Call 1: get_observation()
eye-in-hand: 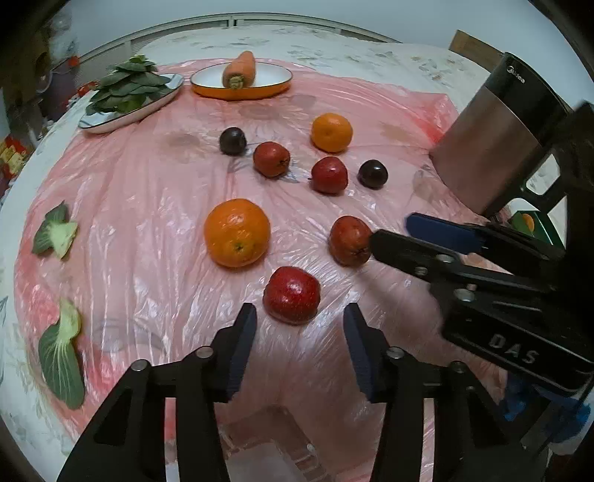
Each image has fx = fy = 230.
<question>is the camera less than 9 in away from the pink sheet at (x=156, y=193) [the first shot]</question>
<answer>yes</answer>
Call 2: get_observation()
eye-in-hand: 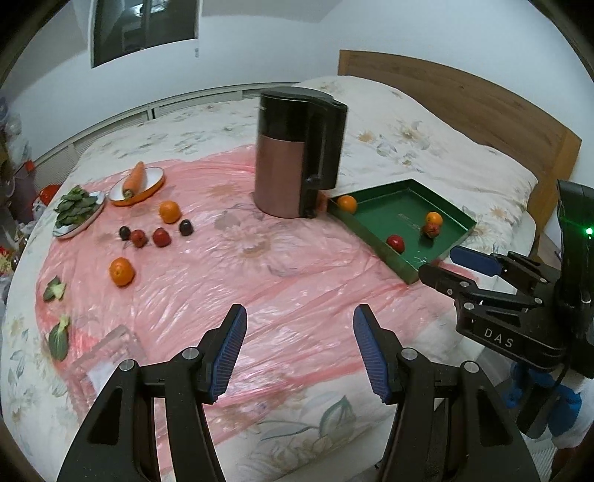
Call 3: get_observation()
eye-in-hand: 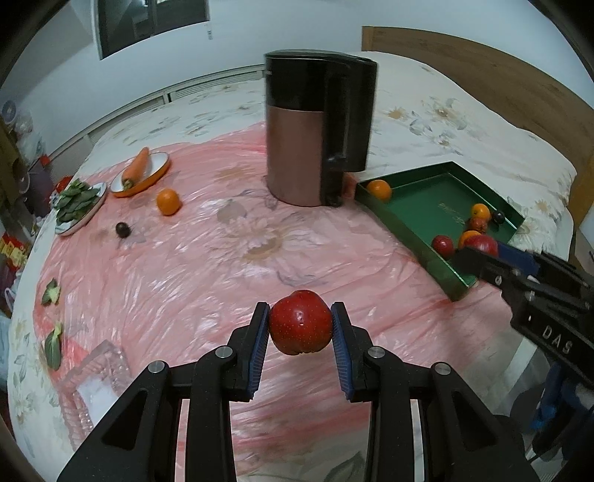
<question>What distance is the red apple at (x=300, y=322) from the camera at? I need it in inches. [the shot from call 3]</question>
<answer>The photo places the red apple at (x=300, y=322) at a depth of 3.9 in.</answer>
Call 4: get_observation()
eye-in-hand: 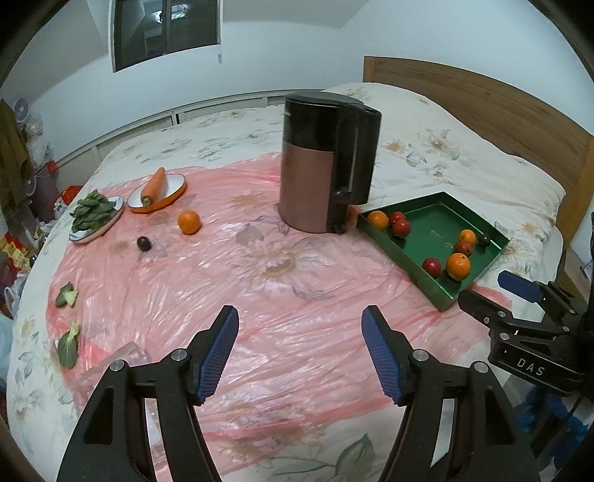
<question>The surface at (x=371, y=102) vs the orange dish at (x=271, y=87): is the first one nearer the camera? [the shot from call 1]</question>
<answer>no</answer>
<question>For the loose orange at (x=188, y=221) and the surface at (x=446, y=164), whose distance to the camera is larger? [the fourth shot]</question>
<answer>Between the loose orange at (x=188, y=221) and the surface at (x=446, y=164), the object deeper in the scene is the surface at (x=446, y=164).</answer>
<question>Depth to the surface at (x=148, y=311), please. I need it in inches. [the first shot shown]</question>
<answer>The range from the camera to the surface at (x=148, y=311) is 4.6 in.</answer>
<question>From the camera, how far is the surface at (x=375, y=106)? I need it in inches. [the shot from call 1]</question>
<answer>The photo places the surface at (x=375, y=106) at a depth of 12.1 in.</answer>
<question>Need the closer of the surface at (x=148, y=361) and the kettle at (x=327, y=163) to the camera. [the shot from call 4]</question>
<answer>Of the surface at (x=148, y=361) and the kettle at (x=327, y=163), the camera is closer to the surface at (x=148, y=361).</answer>
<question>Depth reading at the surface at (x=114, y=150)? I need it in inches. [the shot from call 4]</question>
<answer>The surface at (x=114, y=150) sits 36.0 in from the camera.</answer>
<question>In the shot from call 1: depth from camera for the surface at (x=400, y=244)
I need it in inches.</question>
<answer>The surface at (x=400, y=244) sits 4.3 in from the camera.</answer>
